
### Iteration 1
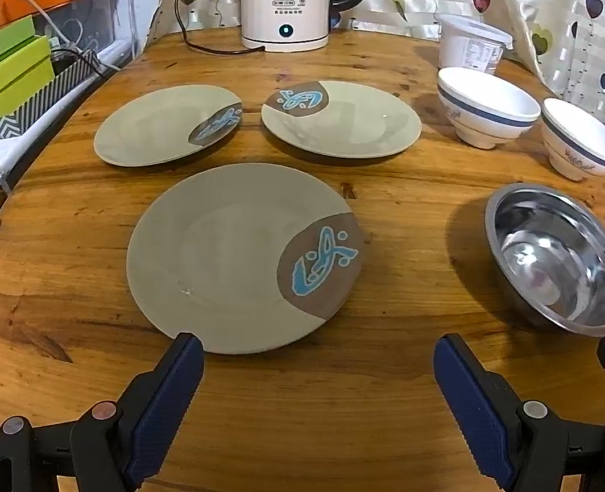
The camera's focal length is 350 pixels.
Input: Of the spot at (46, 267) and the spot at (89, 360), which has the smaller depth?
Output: the spot at (89, 360)
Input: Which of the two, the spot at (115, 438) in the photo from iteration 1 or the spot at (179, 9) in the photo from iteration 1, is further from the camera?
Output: the spot at (179, 9) in the photo from iteration 1

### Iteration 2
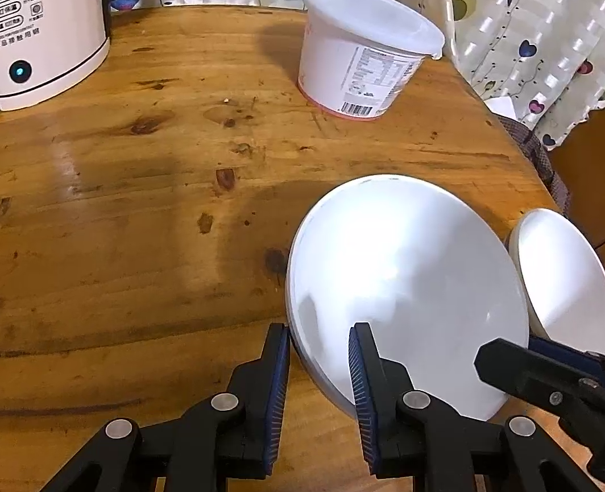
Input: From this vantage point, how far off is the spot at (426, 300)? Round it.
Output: 0.17 meters
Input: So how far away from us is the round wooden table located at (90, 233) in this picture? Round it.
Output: 0.18 meters
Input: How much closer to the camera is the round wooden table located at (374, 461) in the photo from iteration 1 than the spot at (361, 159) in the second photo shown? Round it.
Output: 0.11 meters
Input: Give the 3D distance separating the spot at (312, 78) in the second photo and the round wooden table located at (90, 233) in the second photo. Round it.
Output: 0.20 meters

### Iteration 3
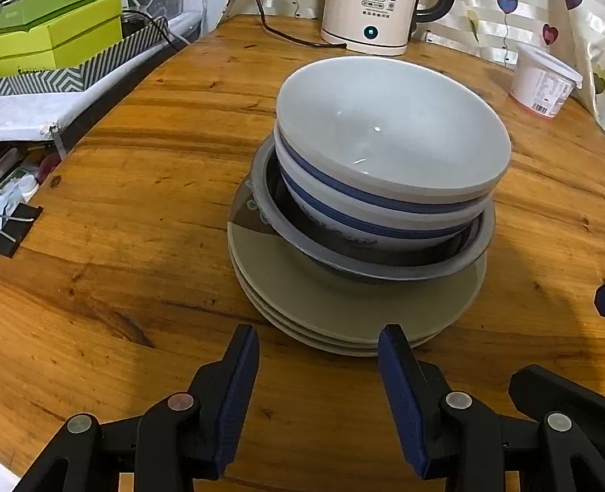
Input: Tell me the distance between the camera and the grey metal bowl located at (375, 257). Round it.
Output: 0.15 meters
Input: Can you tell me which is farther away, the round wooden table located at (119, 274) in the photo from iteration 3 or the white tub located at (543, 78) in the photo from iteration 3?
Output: the white tub
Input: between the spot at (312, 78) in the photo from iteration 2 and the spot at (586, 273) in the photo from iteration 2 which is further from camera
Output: the spot at (312, 78) in the photo from iteration 2
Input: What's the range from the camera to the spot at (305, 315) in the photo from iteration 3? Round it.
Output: 0.15 meters
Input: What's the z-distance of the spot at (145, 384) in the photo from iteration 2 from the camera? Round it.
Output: 0.15 meters
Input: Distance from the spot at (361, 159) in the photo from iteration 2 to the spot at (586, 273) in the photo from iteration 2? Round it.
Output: 0.20 meters
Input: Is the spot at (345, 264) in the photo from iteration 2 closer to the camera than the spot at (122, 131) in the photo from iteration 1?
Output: yep
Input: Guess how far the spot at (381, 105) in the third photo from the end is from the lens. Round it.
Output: 0.33 meters
